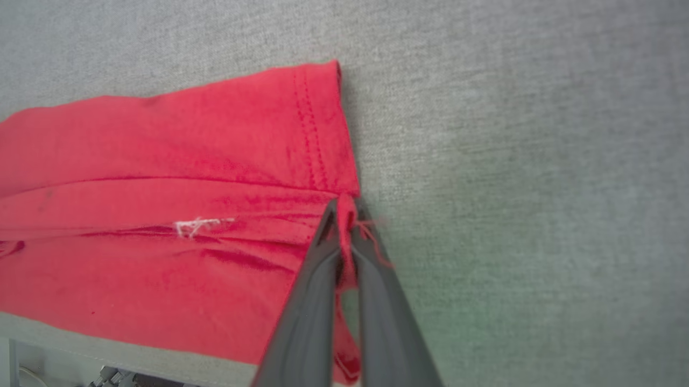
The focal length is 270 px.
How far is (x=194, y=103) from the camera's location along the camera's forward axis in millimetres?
113

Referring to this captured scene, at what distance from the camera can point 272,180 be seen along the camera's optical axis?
0.355 feet

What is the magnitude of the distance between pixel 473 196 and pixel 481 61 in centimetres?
4.8

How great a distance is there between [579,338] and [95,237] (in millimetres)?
226

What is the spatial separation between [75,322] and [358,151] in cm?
20.0

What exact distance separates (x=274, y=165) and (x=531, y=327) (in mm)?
113

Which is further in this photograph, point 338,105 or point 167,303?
point 167,303

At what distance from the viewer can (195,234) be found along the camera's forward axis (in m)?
0.119

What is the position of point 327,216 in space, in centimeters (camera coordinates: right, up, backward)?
(-0.5, -0.9, -9.2)

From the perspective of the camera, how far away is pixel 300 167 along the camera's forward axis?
104 millimetres

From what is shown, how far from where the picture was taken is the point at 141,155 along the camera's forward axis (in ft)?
0.403

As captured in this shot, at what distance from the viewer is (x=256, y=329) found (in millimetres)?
117

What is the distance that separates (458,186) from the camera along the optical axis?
0.310 feet

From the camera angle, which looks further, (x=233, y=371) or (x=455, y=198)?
(x=233, y=371)

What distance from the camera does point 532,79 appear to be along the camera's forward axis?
87mm

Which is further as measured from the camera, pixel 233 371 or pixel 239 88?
pixel 233 371

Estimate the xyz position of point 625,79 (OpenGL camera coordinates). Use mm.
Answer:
(92, 36, -80)

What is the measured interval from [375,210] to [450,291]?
4.1 centimetres

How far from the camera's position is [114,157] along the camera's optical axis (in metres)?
0.126

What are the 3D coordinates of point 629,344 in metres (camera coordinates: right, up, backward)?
(0.097, -0.052, -0.081)

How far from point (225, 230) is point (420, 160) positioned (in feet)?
0.285
